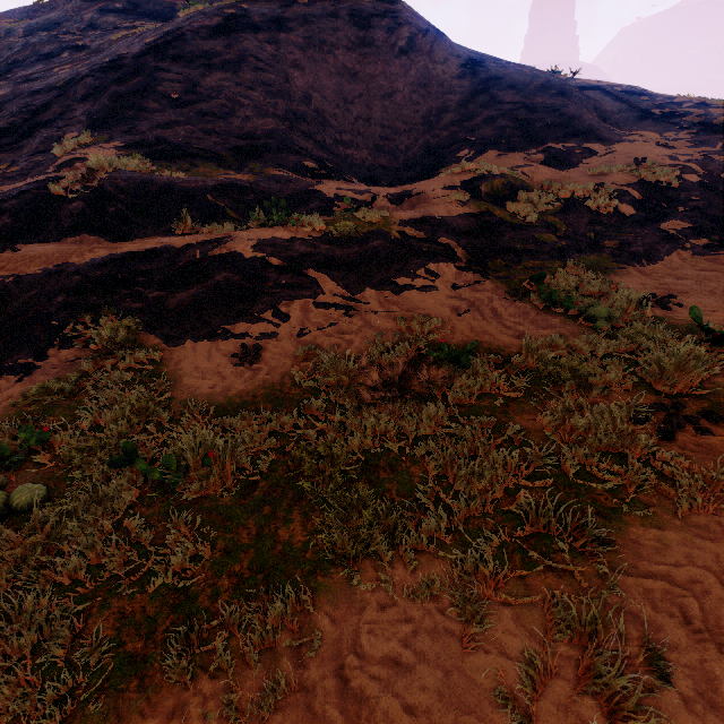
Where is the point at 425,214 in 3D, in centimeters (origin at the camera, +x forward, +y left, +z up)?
(809, -143, 330)

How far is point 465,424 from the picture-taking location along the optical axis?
354cm

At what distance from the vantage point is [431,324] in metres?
5.53

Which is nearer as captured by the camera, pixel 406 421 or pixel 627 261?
pixel 406 421

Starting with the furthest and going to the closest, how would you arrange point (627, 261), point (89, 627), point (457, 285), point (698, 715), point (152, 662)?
point (627, 261) > point (457, 285) > point (89, 627) > point (152, 662) > point (698, 715)

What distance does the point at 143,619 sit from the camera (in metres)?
2.13

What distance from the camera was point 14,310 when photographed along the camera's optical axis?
5.41m

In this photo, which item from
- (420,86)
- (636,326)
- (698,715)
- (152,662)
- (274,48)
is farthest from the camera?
(420,86)

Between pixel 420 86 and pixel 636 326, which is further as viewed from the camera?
pixel 420 86

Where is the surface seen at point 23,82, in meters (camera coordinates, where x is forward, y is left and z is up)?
(14.01, 13.11, 10.83)

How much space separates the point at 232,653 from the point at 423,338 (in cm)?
416

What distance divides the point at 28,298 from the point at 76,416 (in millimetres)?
2806

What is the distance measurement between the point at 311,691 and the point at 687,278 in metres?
9.40

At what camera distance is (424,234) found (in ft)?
24.9

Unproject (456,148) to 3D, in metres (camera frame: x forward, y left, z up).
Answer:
(13.66, -3.57, 8.05)

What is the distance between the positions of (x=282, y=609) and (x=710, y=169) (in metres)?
15.5

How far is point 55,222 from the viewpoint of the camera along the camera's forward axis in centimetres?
766

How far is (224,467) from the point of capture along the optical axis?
317cm

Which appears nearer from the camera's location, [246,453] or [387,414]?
[246,453]

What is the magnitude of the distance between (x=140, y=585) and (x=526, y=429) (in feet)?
10.9

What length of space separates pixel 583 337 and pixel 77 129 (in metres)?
14.2

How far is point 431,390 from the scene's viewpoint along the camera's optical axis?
427 cm

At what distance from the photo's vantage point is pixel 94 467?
10.9 ft
